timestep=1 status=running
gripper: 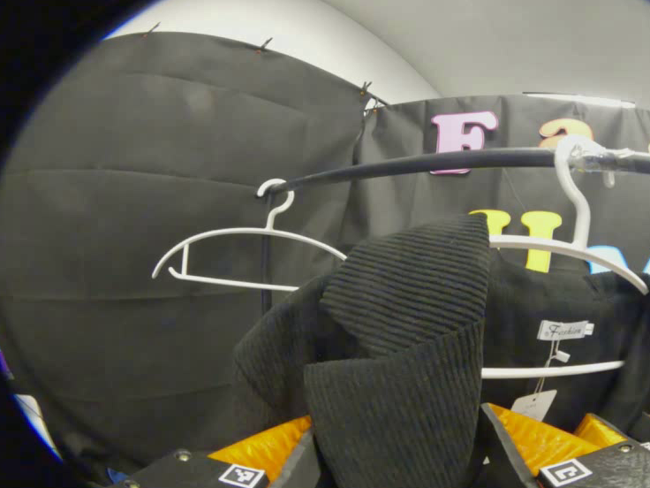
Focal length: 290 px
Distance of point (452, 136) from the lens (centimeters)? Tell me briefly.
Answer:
About 104.0 cm from the camera.
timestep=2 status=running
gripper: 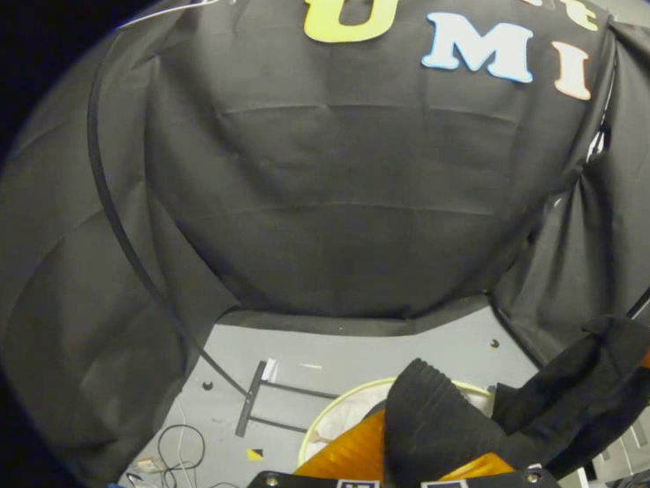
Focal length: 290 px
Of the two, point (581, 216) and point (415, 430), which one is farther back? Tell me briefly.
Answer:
I think point (581, 216).
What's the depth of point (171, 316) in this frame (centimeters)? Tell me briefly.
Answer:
Point (171, 316) sits about 58.3 cm away.
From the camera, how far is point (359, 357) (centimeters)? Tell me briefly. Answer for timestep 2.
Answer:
Looks like 97.3 cm.
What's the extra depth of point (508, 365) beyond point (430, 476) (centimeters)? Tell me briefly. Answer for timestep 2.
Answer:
77.7 cm more distance.
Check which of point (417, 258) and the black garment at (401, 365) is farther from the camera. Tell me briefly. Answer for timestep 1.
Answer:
Point (417, 258) is the farther one.
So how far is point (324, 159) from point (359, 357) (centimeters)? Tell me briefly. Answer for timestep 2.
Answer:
I get 79.6 cm.
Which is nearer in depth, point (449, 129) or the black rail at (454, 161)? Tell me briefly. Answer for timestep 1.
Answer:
The black rail at (454, 161) is closer.
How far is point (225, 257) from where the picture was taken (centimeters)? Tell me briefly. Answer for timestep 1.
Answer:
Looks like 89.2 cm.
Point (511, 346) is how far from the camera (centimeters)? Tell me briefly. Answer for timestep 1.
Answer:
Approximately 14.6 cm.
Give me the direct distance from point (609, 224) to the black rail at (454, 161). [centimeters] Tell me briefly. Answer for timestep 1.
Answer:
Straight line: 80.8 cm.
